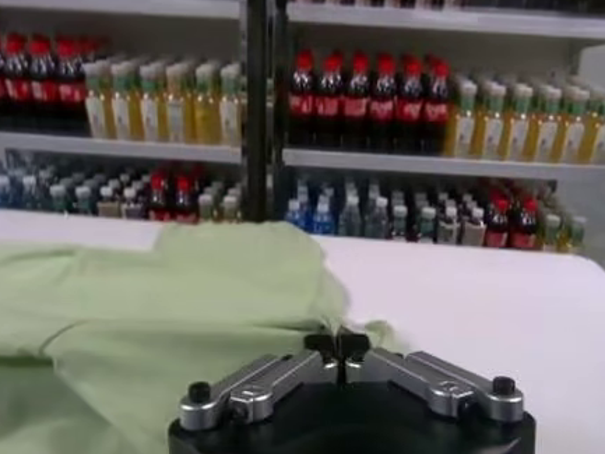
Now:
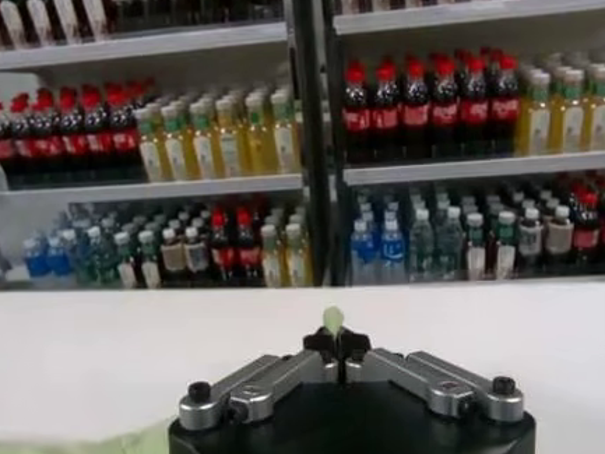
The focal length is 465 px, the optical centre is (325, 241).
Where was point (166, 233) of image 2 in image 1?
[104, 191]
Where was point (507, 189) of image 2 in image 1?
[436, 189]
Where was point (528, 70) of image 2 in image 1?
[460, 80]
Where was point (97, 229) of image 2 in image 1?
[32, 179]
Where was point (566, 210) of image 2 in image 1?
[481, 212]
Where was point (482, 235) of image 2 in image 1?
[405, 226]
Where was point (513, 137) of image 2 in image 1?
[440, 139]
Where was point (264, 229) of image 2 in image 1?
[202, 198]
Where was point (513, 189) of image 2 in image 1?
[440, 189]
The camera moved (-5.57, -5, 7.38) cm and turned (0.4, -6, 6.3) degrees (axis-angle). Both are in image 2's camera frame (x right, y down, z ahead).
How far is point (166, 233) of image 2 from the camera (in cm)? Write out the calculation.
Same point in image 1: (104, 191)
Lens distortion: small
Without the rotation = (104, 191) rotated by (-0.4, 6, -6.3) degrees = (157, 217)
Shift in y = 217 - 233 = -16 px
Pixels from centre = 217 - 241 = -24 px
Depth = (focal length × move down - pixels from centre × move ahead) / shift = (465 × (-5) - (-24) × 7.38) / (-16) = (-2325 - (-177.12)) / (-16) = -2147.88 / (-16) = 134.2 cm
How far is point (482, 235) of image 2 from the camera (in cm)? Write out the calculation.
Same point in image 1: (405, 226)
Lens distortion: small
Without the rotation = (405, 226) rotated by (-0.4, 6, -6.3) degrees = (454, 217)
Shift in x = 454 - 482 = -28 px
Pixels from centre = 454 - 325 = 129 px
Depth = (focal length × move right - pixels from centre × move ahead) / shift = (465 × (-5.57) - 129 × 7.38) / (-28) = (-2590.05 - 952.02) / (-28) = -3542.07 / (-28) = 126.5 cm
